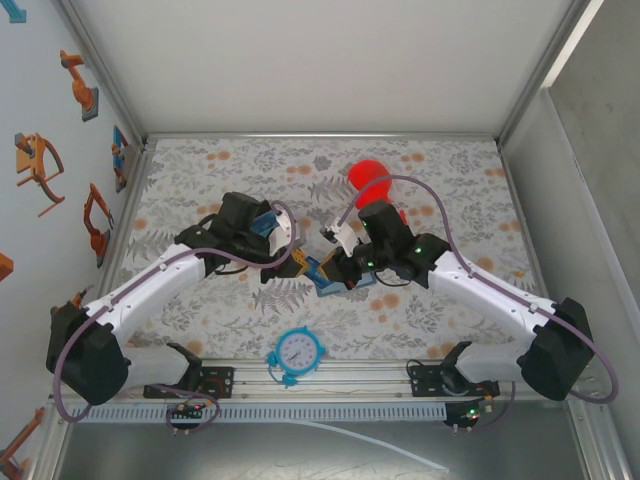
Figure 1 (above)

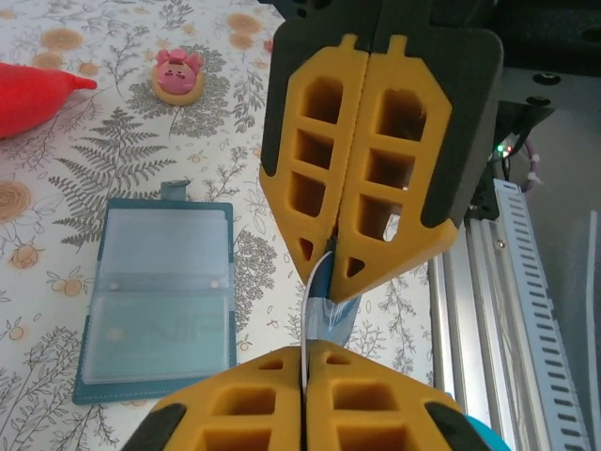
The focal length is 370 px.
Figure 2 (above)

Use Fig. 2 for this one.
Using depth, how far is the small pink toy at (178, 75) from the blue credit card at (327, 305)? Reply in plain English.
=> Close to 0.340 meters.
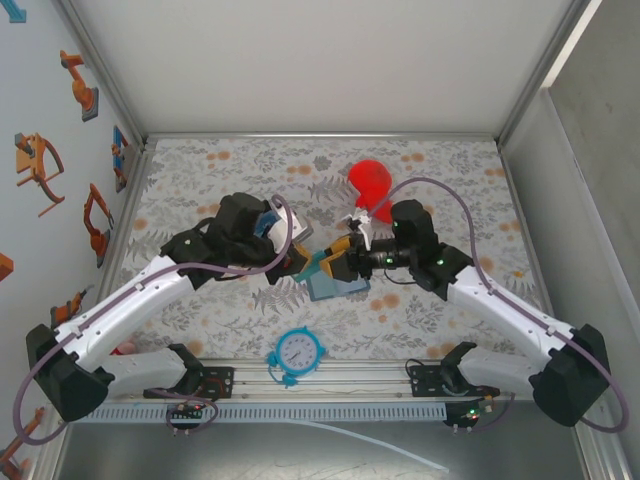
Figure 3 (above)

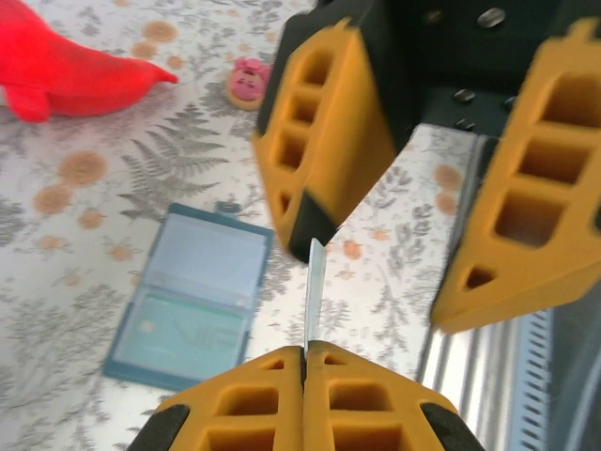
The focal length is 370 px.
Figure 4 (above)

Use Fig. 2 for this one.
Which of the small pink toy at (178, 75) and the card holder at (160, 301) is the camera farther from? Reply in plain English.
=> The small pink toy is the more distant one.
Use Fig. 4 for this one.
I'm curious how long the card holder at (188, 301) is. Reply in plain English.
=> It measures roughly 0.157 meters.
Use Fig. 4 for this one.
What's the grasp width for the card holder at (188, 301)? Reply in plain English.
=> Approximately 0.099 meters.
